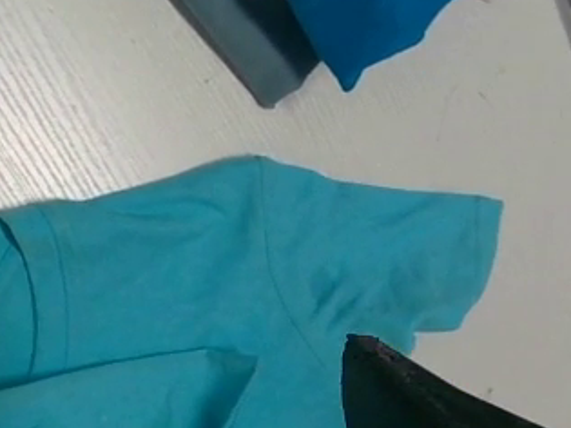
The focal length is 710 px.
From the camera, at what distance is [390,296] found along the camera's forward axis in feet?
1.435

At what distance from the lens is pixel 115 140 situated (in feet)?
1.154

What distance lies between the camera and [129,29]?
1.157 feet

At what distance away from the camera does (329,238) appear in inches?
16.52

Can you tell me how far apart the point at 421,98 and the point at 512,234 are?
0.385 feet

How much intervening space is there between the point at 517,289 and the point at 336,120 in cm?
18.5

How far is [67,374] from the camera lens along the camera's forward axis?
0.341m

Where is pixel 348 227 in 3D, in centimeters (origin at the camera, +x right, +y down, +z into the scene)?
(3.5, 0.9, 42.6)

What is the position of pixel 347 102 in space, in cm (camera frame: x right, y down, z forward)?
(3.3, -6.3, 42.4)

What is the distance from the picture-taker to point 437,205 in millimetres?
461

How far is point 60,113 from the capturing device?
337mm

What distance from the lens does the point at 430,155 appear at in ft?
1.504

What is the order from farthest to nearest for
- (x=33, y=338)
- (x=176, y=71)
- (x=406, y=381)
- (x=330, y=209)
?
(x=330, y=209) → (x=176, y=71) → (x=33, y=338) → (x=406, y=381)

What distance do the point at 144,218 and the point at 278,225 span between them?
3.12 inches

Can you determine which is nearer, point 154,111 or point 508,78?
point 154,111

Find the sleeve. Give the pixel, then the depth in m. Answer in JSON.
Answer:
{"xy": [397, 254], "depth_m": 0.446}

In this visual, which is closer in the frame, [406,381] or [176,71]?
[406,381]

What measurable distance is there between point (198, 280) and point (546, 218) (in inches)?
10.25
